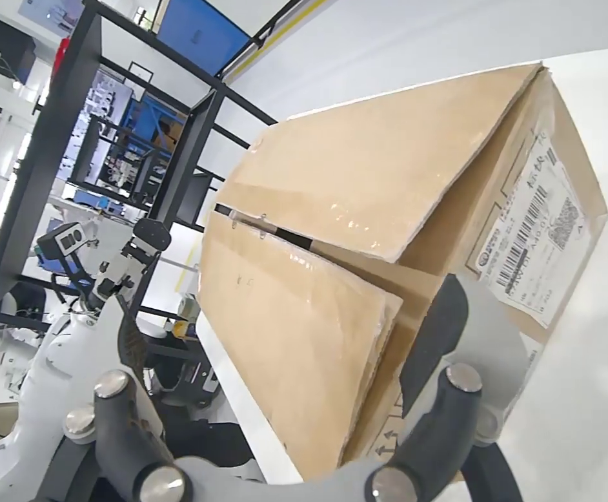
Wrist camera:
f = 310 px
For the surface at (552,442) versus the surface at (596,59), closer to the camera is the surface at (552,442).
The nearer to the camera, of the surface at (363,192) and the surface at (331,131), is the surface at (363,192).
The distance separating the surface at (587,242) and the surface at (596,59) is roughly 19.1 centimeters.
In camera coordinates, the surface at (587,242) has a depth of 22.2 centimeters.
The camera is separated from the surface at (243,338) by 26.4 centimeters.
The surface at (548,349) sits 23.0 centimeters from the camera.
